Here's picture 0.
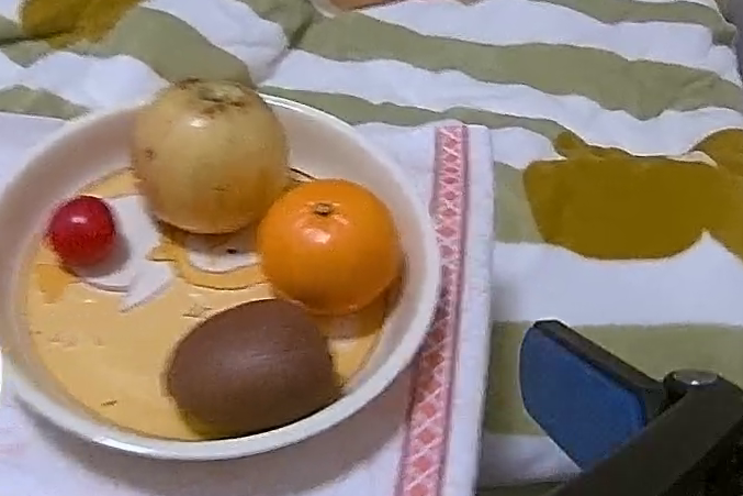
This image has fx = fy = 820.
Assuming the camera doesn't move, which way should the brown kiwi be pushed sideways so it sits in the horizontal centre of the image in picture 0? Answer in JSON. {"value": "right"}
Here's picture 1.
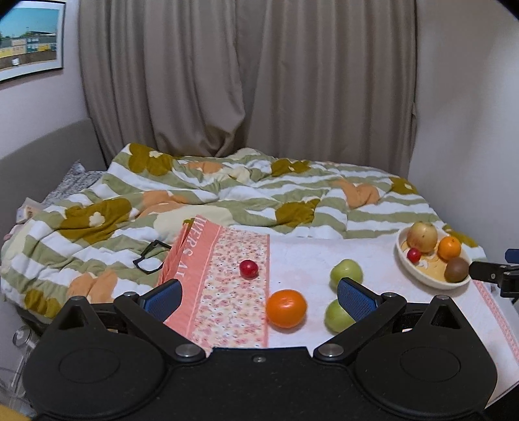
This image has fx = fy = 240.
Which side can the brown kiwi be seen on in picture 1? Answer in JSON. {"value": "right"}
